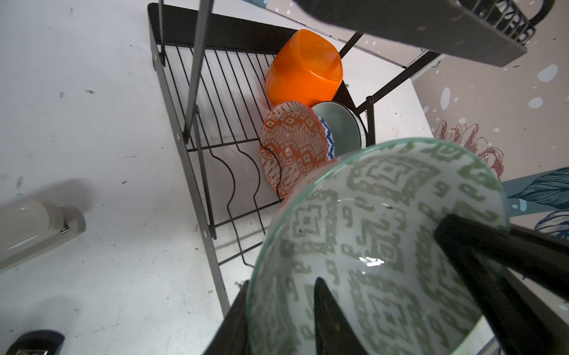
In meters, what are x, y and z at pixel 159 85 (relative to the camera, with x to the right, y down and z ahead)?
(-0.169, -0.112, 0.272)

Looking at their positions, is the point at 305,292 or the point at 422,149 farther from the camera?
the point at 305,292

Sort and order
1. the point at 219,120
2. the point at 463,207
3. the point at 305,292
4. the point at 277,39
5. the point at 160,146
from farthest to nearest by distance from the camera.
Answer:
the point at 277,39 → the point at 219,120 → the point at 160,146 → the point at 305,292 → the point at 463,207

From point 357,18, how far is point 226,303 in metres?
0.241

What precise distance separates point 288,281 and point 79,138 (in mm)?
260

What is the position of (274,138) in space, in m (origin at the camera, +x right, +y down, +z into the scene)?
(-0.013, -0.048, 0.292)

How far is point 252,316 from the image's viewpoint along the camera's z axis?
0.243 feet

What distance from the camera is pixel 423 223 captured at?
0.114 meters

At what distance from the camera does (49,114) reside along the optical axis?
208 mm

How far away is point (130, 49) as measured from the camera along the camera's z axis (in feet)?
0.884

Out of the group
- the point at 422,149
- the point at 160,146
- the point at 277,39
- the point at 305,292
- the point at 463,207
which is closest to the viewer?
the point at 422,149

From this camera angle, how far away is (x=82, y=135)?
0.215 m

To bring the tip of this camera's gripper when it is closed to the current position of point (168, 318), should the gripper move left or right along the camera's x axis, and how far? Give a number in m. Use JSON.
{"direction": "left", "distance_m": 0.114}

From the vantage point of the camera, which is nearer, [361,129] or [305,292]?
[305,292]

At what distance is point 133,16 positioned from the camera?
0.287 metres

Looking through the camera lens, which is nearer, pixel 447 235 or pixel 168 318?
pixel 447 235

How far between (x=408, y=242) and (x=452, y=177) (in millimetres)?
50

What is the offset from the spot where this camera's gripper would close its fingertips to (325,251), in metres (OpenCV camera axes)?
(0.027, -0.004, 0.033)

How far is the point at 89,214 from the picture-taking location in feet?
0.648

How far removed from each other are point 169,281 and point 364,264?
19.6 cm

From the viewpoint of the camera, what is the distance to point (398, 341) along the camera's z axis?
0.113 metres

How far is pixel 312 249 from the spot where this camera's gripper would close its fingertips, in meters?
0.036

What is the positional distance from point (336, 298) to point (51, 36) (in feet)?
1.285

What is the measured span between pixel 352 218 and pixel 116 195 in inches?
9.33

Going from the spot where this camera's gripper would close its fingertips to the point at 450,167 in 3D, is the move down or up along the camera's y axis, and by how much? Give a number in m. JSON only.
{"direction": "up", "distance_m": 0.053}

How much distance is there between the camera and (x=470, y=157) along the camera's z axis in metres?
0.075

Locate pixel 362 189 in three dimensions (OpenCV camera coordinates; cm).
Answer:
(4.7, 0.9, 11.8)
